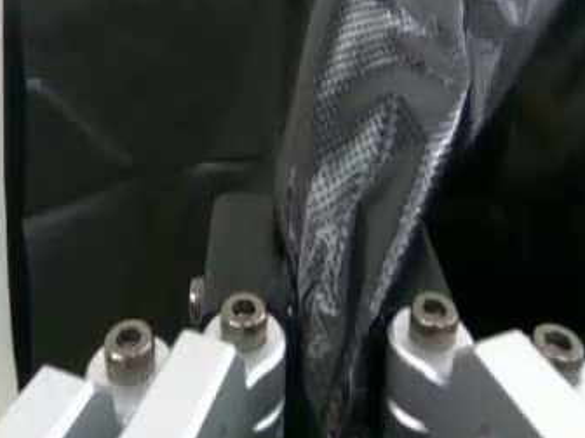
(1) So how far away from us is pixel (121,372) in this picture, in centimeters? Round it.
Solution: Close to 9 centimeters.
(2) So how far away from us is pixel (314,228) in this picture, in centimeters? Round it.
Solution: Close to 10 centimeters.
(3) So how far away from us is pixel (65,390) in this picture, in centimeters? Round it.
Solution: Close to 8 centimeters.
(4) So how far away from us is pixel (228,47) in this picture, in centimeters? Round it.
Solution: Close to 38 centimeters.
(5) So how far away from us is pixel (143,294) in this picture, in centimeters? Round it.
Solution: Close to 39 centimeters.
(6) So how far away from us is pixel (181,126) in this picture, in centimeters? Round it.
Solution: Close to 37 centimeters.
